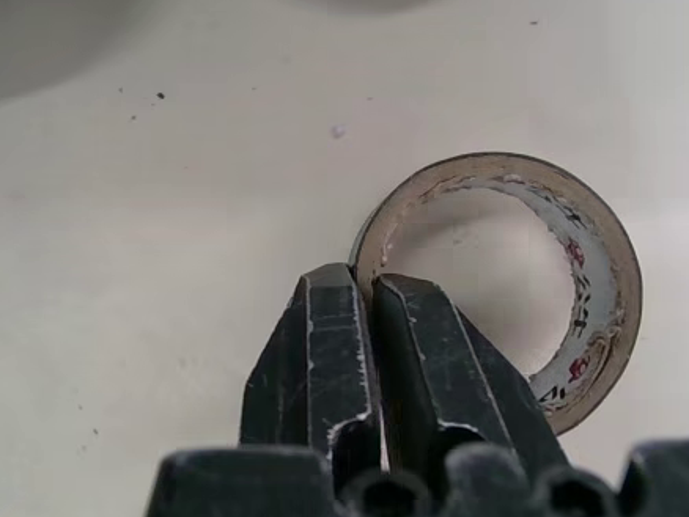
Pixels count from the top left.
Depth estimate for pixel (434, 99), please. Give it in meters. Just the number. 0.123
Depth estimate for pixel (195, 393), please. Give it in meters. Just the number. 0.115
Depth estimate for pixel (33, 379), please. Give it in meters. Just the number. 0.110
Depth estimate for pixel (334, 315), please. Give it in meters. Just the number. 0.093
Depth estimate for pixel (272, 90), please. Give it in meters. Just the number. 0.118
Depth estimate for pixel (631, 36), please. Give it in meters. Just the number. 0.135
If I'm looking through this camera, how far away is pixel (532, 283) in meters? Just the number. 0.119
